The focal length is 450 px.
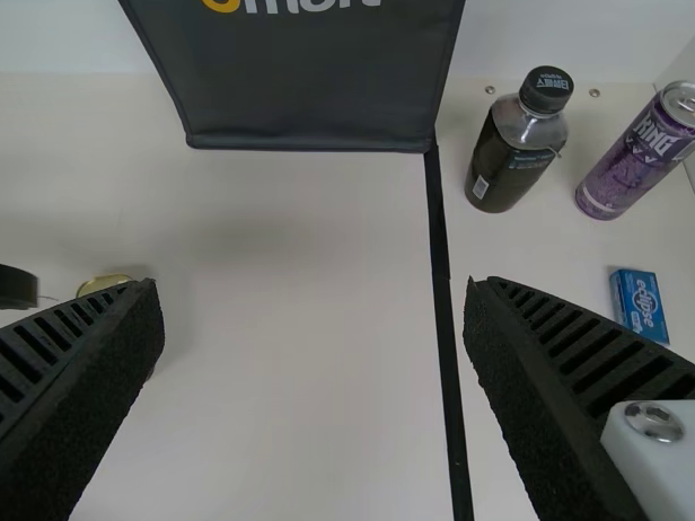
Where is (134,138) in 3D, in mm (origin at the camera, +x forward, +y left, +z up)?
(546, 264, 152)

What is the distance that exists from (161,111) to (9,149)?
7.36 inches

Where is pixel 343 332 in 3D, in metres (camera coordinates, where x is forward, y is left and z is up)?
(0.447, 0.004, -0.072)

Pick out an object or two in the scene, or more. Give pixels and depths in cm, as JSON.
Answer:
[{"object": "dark bottle", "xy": [519, 143], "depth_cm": 40.0}, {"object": "small blue box", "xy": [639, 307], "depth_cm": 44.4}, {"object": "purple can", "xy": [643, 151], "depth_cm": 41.1}]

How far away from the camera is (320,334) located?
17.53 inches

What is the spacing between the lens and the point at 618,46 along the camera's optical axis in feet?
1.832

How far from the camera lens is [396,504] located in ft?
1.253

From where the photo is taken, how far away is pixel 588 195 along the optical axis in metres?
0.496

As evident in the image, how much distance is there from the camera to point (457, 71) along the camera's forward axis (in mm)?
597

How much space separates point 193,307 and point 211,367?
6.7cm

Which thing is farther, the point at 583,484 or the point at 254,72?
the point at 254,72

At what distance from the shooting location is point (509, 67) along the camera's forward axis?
58.9 centimetres

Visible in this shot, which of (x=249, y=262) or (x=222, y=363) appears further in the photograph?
(x=249, y=262)

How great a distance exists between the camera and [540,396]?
0.074m

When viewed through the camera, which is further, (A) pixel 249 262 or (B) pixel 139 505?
(A) pixel 249 262

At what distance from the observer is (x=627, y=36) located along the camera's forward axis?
1.795 ft

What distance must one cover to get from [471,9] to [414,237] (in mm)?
277

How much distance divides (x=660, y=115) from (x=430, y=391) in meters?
0.320
